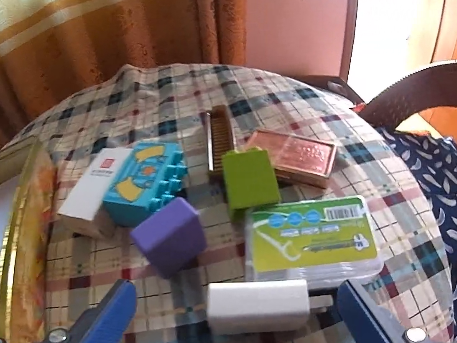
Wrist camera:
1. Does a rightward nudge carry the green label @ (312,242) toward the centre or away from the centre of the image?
away from the centre
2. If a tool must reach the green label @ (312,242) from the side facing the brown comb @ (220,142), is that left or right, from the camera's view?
left
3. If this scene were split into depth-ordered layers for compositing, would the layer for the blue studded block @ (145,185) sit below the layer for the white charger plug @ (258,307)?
yes
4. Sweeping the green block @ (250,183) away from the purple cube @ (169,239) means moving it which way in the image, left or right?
right
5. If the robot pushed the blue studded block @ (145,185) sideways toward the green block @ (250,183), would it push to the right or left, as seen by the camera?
right
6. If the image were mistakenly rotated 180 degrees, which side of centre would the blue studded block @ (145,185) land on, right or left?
right
